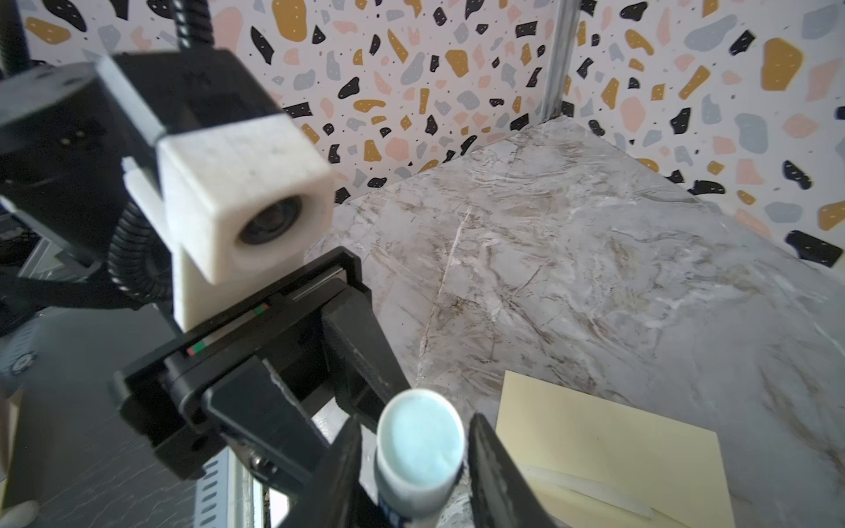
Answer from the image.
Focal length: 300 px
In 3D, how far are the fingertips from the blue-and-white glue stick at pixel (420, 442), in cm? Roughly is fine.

2 cm

